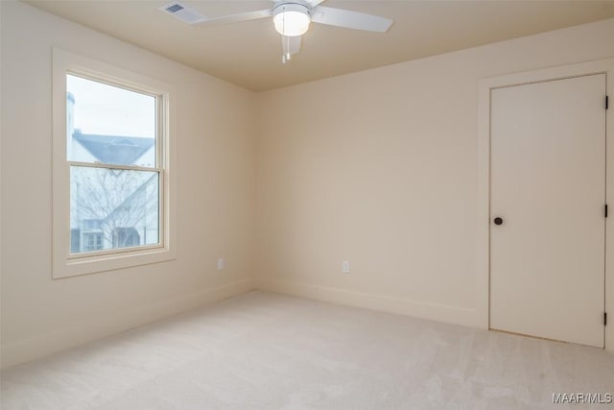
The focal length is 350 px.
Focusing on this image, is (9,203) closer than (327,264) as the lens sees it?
Yes

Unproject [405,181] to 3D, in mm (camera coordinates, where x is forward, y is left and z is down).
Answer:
(3506, -977, -229)

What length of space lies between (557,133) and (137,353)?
3.68 metres

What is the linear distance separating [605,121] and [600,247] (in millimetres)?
960

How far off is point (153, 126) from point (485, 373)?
3436mm

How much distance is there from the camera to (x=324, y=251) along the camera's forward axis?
159 inches

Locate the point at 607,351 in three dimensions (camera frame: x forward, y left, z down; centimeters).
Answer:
(265, -226, 110)

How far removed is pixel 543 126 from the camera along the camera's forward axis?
114 inches

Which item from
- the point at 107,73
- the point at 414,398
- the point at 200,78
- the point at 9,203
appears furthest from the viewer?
the point at 200,78

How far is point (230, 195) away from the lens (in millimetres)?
4195

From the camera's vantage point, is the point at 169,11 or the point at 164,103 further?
the point at 164,103

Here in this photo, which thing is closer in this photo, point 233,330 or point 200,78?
point 233,330

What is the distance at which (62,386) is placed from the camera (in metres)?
2.15

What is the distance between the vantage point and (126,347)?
107 inches

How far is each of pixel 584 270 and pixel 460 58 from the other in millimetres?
2055

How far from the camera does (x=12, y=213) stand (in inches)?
95.4

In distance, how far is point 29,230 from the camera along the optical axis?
2506 mm

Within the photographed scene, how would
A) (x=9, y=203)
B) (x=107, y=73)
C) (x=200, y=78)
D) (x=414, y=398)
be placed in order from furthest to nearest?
1. (x=200, y=78)
2. (x=107, y=73)
3. (x=9, y=203)
4. (x=414, y=398)

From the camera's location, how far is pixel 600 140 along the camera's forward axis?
106 inches

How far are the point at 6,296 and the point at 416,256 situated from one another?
129 inches

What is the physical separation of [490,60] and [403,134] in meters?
0.96

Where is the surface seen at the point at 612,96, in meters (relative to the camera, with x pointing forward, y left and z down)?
(2.66, -2.31, -0.82)

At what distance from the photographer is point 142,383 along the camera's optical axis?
7.16 ft
